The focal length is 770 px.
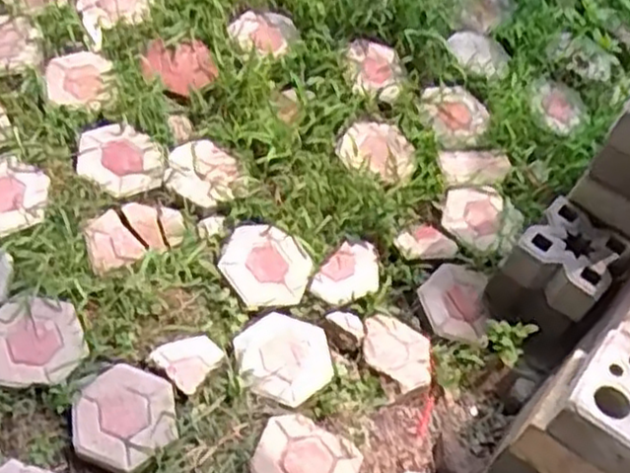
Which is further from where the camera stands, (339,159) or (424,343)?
(339,159)

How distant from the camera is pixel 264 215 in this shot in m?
1.739

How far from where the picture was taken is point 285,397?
1.510 metres

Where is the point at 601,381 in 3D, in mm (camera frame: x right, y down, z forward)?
(448, 227, 1221)

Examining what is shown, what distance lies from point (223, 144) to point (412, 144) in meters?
0.472

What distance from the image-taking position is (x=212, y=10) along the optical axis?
2.053 metres

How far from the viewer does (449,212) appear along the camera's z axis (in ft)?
6.099

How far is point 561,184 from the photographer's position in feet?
6.137

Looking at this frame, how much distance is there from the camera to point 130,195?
1.680m

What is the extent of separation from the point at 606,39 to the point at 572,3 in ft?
0.477

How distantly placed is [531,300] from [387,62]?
0.767 metres

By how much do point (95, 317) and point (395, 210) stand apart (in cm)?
72.8

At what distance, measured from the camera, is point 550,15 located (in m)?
2.166

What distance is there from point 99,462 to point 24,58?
0.969 metres

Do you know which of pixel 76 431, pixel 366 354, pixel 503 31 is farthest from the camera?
pixel 503 31

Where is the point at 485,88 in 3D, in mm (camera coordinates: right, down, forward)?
(452, -393, 2092)

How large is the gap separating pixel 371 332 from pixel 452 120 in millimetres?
652

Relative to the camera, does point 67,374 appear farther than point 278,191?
No

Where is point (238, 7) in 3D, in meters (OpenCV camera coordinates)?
(-0.219, -0.646, 2.184)

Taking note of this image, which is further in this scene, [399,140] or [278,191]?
[399,140]

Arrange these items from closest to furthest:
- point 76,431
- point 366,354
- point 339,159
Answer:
point 76,431 < point 366,354 < point 339,159

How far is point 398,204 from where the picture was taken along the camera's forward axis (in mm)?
1809

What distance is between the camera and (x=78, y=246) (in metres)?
1.572
